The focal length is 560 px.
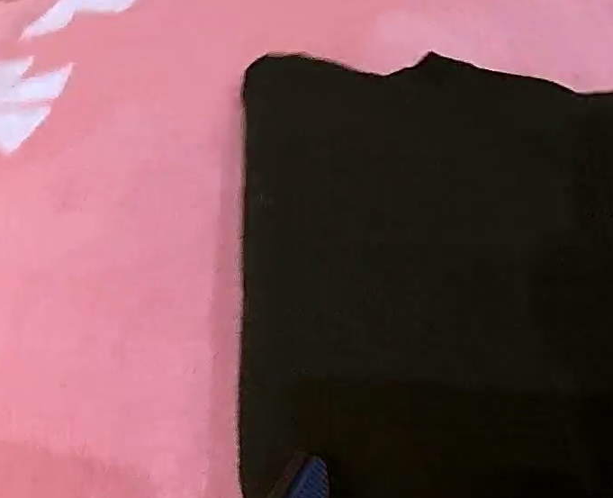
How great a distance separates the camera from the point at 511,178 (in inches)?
8.33

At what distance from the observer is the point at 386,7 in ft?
1.119

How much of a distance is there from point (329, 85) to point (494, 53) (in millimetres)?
119

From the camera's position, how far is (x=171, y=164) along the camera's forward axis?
247 millimetres

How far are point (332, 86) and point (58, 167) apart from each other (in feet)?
0.454

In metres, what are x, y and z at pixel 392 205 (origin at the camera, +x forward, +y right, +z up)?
(0.204, 0.032, 0.016)

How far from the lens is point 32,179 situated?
25.0cm

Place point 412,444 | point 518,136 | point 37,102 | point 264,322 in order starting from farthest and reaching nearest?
point 37,102 → point 518,136 → point 264,322 → point 412,444

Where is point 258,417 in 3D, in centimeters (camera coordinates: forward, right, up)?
(15.6, -1.5, -4.8)

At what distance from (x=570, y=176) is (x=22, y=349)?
22.9 cm

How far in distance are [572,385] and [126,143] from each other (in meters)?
0.222

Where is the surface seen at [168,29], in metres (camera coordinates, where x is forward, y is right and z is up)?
(0.334, -0.096, 0.141)

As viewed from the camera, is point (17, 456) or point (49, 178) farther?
point (49, 178)

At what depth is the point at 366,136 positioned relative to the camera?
0.229 m

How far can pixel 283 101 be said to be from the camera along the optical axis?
0.810ft

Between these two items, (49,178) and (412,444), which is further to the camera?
(49,178)

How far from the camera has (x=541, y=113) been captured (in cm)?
24.0

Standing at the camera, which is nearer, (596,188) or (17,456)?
(17,456)

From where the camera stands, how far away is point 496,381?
15.7 cm

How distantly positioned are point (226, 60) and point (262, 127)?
0.292 feet

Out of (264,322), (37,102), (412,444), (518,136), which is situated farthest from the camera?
(37,102)

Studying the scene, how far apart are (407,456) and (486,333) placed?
49mm

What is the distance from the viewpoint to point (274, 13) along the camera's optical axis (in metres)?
0.339
